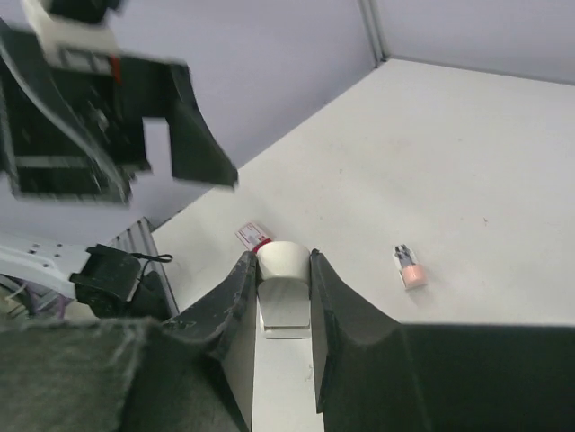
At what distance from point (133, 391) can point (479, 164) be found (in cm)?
56.8

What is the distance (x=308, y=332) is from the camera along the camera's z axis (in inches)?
6.23

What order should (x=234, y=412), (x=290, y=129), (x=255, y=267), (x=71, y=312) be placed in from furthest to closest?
(x=290, y=129), (x=71, y=312), (x=255, y=267), (x=234, y=412)

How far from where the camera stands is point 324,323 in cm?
8.5

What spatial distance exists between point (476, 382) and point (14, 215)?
871 millimetres

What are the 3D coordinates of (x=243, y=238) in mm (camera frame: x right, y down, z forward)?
(-78, 33, 597)

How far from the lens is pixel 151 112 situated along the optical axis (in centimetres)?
28.7

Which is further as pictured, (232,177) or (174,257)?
(174,257)

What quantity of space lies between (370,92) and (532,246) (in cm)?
50.2

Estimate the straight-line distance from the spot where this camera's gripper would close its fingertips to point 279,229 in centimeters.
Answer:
44.4

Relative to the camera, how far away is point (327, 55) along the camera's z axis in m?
0.855

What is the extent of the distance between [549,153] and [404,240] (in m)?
0.232

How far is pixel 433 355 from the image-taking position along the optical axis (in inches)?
1.29

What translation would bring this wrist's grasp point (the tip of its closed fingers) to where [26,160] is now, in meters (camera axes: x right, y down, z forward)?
(-0.158, -0.053, 0.061)

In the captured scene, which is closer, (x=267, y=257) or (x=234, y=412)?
(x=234, y=412)

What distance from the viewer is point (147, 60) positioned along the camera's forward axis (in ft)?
0.913

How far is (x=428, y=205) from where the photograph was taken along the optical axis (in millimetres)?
497

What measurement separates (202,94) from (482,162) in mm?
565

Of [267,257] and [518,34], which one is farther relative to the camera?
[518,34]

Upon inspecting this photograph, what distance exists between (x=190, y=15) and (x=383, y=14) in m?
0.441

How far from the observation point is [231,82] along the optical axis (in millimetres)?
776

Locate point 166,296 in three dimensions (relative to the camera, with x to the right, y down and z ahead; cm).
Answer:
(-20.8, 13.3, 59.4)

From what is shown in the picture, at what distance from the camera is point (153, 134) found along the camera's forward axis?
75.0 centimetres

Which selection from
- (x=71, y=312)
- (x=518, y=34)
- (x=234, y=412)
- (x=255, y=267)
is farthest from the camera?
(x=71, y=312)

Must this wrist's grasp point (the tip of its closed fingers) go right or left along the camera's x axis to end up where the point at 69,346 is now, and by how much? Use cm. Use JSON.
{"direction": "left", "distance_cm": 1.9}

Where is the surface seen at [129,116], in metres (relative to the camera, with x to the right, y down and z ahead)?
(-0.124, -0.080, 0.272)

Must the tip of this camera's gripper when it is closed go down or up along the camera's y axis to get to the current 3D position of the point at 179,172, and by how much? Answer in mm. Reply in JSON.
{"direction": "up", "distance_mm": 57}
